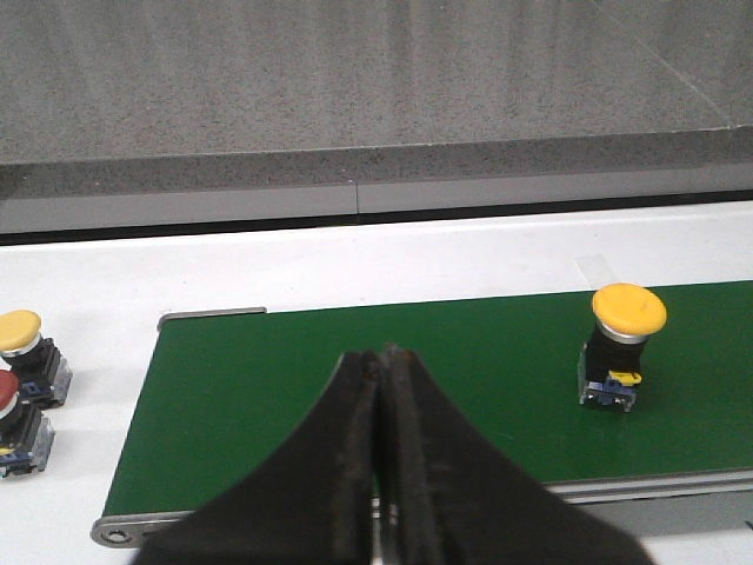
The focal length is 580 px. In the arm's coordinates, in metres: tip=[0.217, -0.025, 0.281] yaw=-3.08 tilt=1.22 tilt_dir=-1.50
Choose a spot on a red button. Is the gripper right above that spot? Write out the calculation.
Red button: at (8, 381)
Spot straight below the gripper: below the image
Offset right in the image: about -0.235 m
Offset up in the image: about 0.169 m
Image right, in the arm's axes = (cos(yaw), sin(yaw)) = (cos(-3.08), sin(-3.08)) = (-0.998, -0.062)
Image up, in the arm's axes = (-sin(yaw), cos(yaw)) = (0.062, -0.998)
Move = offset right * image right + offset up * image up = -0.235 * (-0.998, -0.062) + 0.169 * (0.062, -0.998) = (0.245, -0.154) m
Target = tip + move = (0.217, -0.025) + (0.245, -0.154) = (0.462, -0.179) m
Length of the move = sqrt(0.245^2 + (-0.154)^2) = 0.289 m
Lined up (within 0.02 m)? 0.289 >= 0.02, so no
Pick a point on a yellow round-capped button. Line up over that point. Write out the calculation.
Yellow round-capped button: at (628, 308)
Spot straight below the gripper: below the image
Offset right in the image: about 0.146 m
Offset up in the image: about 0.167 m
Image right, in the arm's axes = (cos(yaw), sin(yaw)) = (cos(-3.08), sin(-3.08)) = (-0.998, -0.062)
Image up, in the arm's axes = (-sin(yaw), cos(yaw)) = (0.062, -0.998)
Move = offset right * image right + offset up * image up = 0.146 * (-0.998, -0.062) + 0.167 * (0.062, -0.998) = (-0.135, -0.176) m
Target = tip + move = (0.217, -0.025) + (-0.135, -0.176) = (0.082, -0.201) m
Length of the move = sqrt((-0.135)^2 + (-0.176)^2) = 0.222 m
Lined up to begin with (within 0.02 m)? 0.222 >= 0.02, so no
